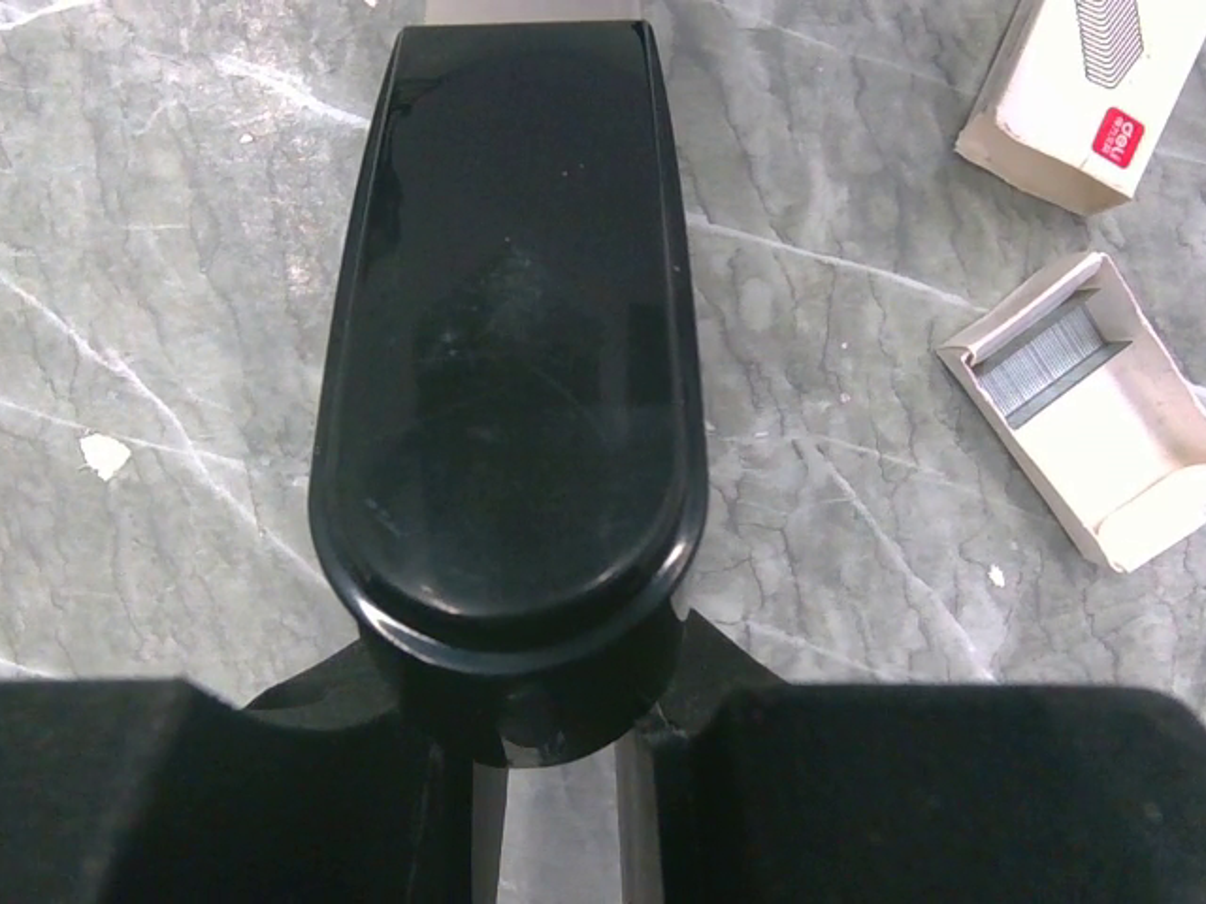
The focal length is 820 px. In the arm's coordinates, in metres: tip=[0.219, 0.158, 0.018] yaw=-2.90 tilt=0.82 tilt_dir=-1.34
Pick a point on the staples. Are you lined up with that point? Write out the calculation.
Staples: at (1048, 358)
Spot straight below the gripper: (566, 537)
Offset right in the picture ≈ 0.093 m
Offset up in the picture ≈ 0.035 m
Picture right, in the arm's axes = (cos(yaw), sin(yaw)) = (cos(-2.90), sin(-2.90)) = (-0.971, -0.239)
Picture up, in the arm's axes = (-sin(yaw), cos(yaw)) = (0.239, -0.971)
Move = offset right × picture right + offset up × picture up = 0.093 × (-0.971, -0.239) + 0.035 × (0.239, -0.971) = (-0.082, -0.056) m
Goal = tip + move = (0.219, 0.158) + (-0.082, -0.056) = (0.137, 0.102) m
Length of the move = √((-0.082)² + (-0.056)²) = 0.099 m
Lined up (within 0.02 m)? 0.099 ≥ 0.02, so no
